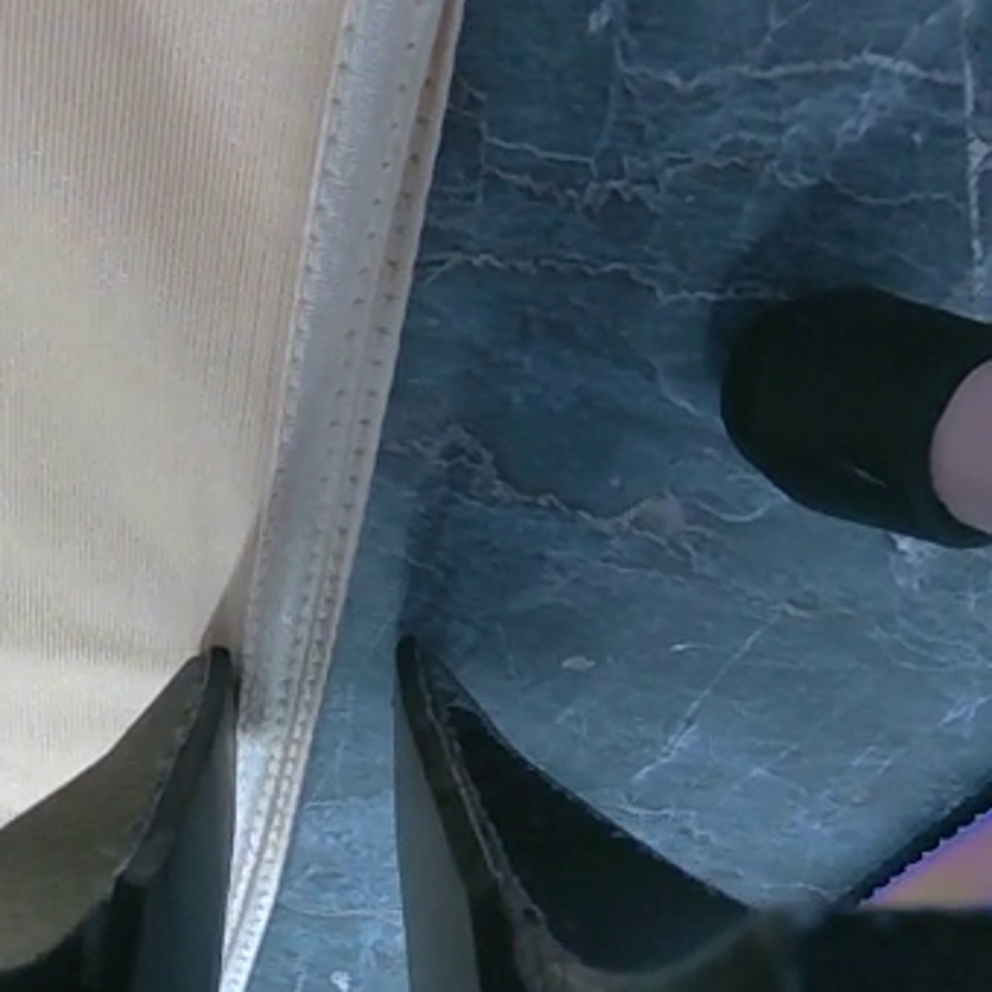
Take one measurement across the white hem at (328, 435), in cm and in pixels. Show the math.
True span ≈ 1.0 cm
Opposite edges: (282, 426), (379, 446)
Span in pixels = √((379 - 282)² + (446 - 426)²) = 99 px
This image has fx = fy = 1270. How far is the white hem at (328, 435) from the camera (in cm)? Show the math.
Distance = focal length × true span / span in pixels = 1270 × 1.0 / 99 = 12.8 cm
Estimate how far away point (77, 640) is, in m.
0.149
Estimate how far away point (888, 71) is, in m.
0.105
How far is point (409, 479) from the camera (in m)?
0.133
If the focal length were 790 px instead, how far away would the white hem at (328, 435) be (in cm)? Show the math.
Distance = focal length × true span / span in pixels = 790 × 1.0 / 99 = 8.0 cm
